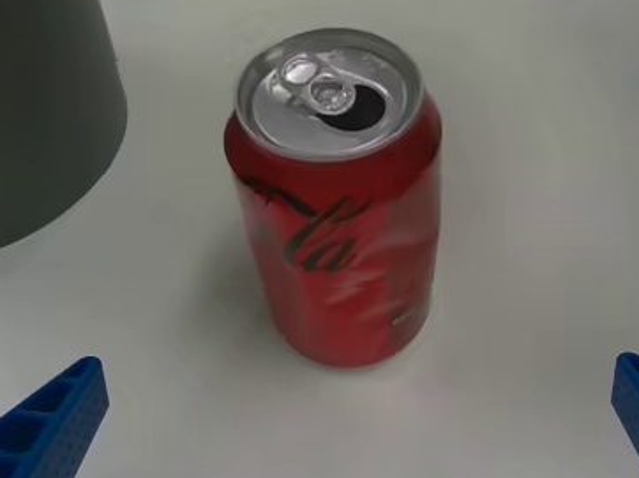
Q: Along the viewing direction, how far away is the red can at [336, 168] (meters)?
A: That's 0.190 meters.
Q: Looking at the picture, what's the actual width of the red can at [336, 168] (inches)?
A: roughly 2.4 inches
